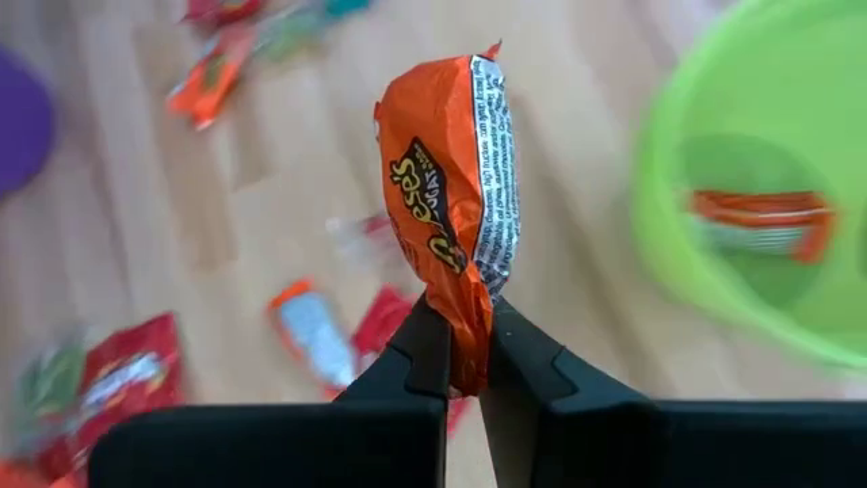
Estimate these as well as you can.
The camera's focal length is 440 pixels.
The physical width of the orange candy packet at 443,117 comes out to 1.0in.
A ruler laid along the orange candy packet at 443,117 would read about 2.7in.
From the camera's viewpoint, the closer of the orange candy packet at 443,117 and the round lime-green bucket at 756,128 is the orange candy packet.
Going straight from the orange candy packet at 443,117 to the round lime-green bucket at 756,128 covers 10.0in.
